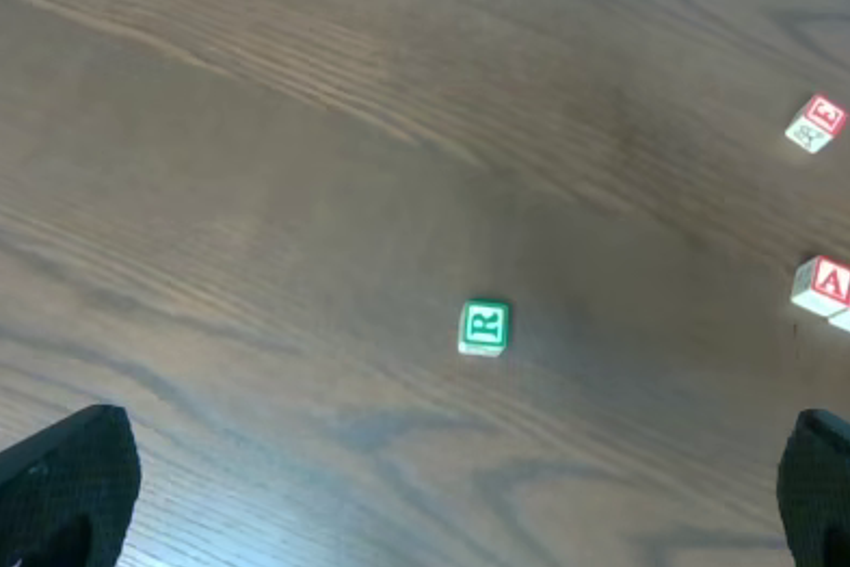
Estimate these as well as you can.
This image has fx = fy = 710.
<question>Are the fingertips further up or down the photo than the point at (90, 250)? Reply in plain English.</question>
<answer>The fingertips are further down in the photo.</answer>
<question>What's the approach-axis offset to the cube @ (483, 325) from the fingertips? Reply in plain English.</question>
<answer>315 mm along the approach axis.</answer>
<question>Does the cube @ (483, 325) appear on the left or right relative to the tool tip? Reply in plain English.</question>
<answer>Going by the photo, right.</answer>
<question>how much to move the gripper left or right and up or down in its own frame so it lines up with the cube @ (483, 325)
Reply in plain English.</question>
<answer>The gripper should go 20 mm right and 215 mm down.</answer>
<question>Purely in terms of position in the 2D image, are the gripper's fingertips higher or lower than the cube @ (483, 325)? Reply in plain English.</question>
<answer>The gripper's fingertips are lower in the 2D image.</answer>
